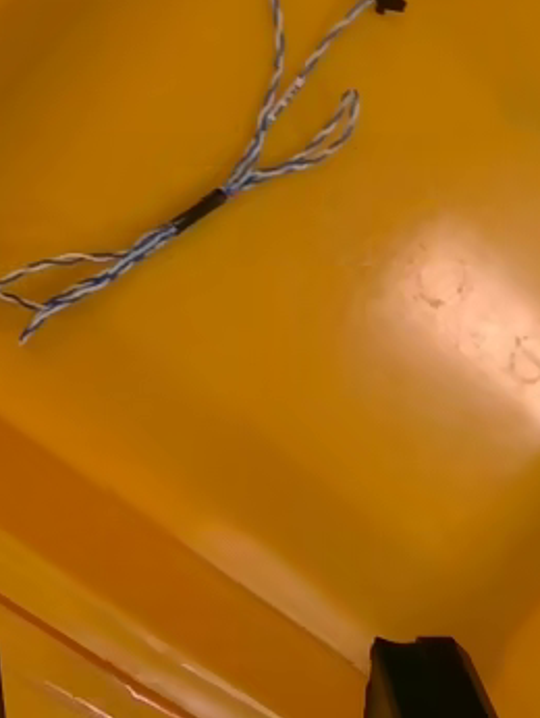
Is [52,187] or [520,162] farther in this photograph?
[520,162]

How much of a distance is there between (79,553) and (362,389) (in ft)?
0.39

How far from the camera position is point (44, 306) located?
265mm

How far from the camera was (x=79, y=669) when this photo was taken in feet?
0.77

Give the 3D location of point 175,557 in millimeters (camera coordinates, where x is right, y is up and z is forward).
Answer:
(-33, -68, 293)

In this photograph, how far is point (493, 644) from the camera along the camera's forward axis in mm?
353

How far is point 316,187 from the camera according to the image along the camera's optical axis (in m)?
0.28

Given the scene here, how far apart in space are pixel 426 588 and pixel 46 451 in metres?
0.16

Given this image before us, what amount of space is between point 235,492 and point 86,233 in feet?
0.36

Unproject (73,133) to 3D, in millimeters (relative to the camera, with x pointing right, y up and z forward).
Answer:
(-64, 73, 256)

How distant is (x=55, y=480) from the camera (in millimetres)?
271

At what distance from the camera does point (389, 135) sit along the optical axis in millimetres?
284

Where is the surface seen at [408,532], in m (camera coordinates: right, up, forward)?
(0.052, -0.065, 0.329)

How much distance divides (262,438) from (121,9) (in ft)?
0.51

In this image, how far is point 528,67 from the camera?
0.29m

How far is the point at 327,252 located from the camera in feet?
0.95

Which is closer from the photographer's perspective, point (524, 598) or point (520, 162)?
point (520, 162)

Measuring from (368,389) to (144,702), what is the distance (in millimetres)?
131

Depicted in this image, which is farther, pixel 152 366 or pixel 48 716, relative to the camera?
pixel 48 716

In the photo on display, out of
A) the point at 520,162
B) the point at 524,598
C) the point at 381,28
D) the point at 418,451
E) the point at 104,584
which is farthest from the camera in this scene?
the point at 524,598

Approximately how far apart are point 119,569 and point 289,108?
0.520 ft

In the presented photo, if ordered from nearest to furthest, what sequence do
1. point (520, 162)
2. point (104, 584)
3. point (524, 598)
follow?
point (104, 584), point (520, 162), point (524, 598)

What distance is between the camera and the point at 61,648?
23.2 centimetres
